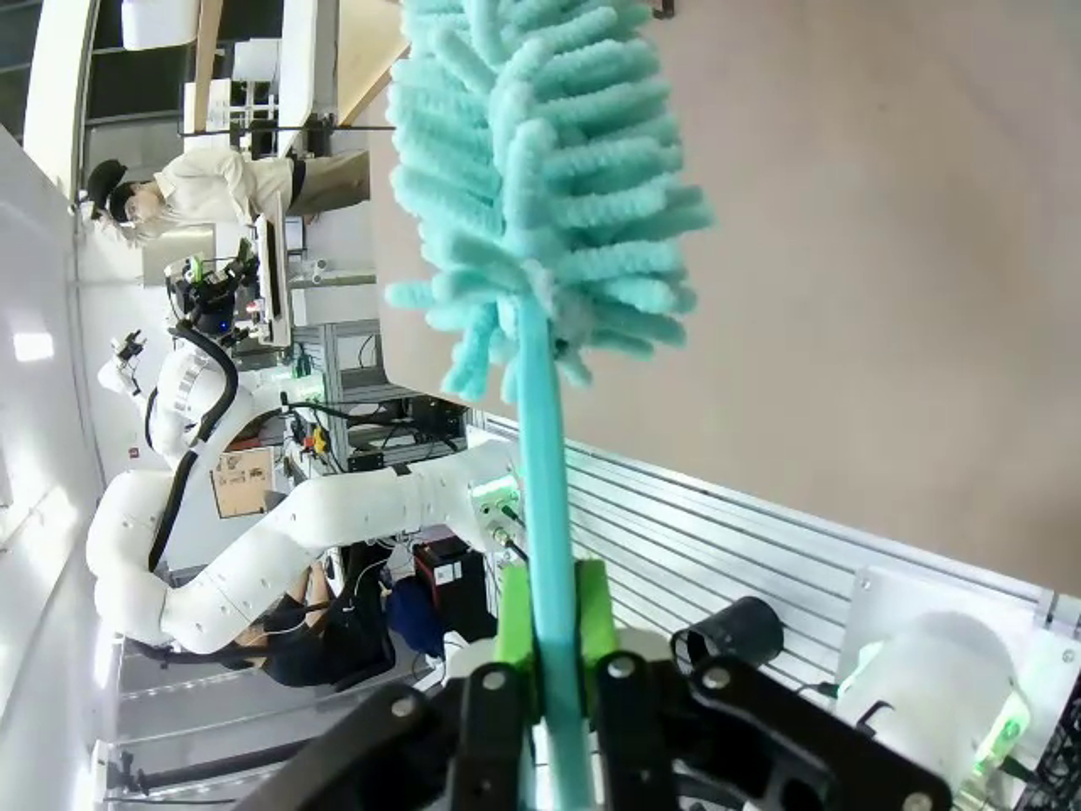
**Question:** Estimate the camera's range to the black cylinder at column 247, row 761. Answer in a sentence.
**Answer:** The estimated depth of the black cylinder at column 247, row 761 from the camera is 20 in.

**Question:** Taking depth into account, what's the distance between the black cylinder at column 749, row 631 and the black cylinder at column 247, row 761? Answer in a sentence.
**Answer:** Taking depth into account, the black cylinder at column 749, row 631 and the black cylinder at column 247, row 761 are 21 in apart.

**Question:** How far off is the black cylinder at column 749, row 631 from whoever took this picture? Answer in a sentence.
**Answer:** The black cylinder at column 749, row 631 lies at roughly 23 in from the camera.

